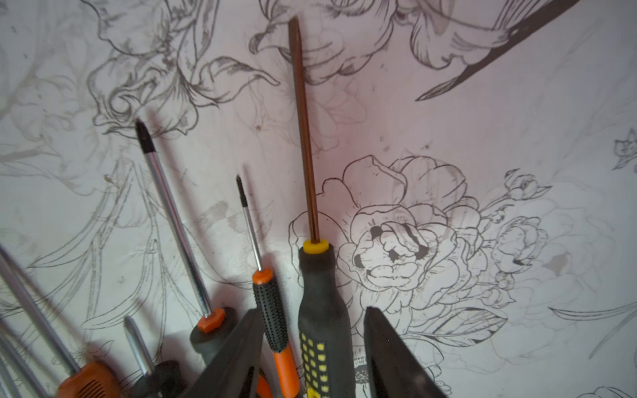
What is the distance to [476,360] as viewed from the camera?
143 mm

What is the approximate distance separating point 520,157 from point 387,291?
0.314 feet

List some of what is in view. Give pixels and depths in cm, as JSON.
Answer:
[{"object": "thin orange-handled screwdriver", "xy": [272, 310], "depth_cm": 12.3}]

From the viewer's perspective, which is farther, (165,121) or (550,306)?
(550,306)

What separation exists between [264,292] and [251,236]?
2.9cm

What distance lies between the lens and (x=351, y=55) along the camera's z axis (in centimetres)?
10.4

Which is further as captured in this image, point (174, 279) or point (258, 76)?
point (174, 279)

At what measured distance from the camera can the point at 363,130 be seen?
111 millimetres

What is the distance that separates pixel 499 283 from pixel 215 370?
0.151 m

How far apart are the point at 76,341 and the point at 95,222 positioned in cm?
8.2

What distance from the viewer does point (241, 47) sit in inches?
4.08

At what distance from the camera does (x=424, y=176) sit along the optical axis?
11.6cm

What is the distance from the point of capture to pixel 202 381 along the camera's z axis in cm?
6.1

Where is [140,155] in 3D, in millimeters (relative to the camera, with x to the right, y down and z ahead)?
(-89, -19, 116)

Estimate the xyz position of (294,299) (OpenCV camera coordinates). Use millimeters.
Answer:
(-11, 58, 134)

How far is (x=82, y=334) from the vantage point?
0.142 meters

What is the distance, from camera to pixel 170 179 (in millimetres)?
118
